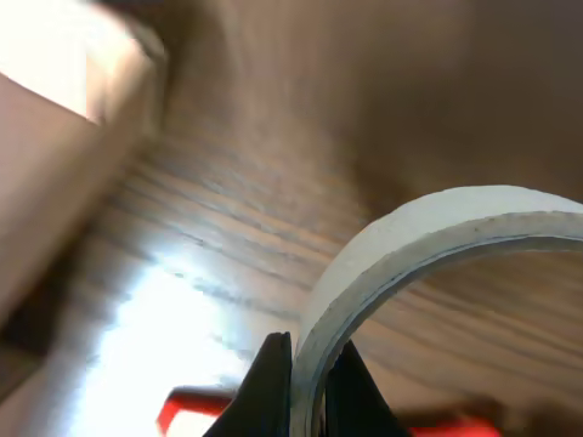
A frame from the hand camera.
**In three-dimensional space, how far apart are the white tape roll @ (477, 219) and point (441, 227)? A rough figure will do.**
Roughly 6 millimetres.

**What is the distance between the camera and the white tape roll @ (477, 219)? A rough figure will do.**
Roughly 67 millimetres.

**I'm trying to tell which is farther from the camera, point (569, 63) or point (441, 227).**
Point (569, 63).

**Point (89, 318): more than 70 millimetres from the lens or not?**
Yes.

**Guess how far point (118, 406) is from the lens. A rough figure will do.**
Roughly 173 millimetres.

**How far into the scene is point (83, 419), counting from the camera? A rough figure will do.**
Roughly 174 millimetres.

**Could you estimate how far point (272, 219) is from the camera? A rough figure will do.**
Roughly 159 millimetres.

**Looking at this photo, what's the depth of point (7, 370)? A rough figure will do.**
Roughly 169 millimetres.

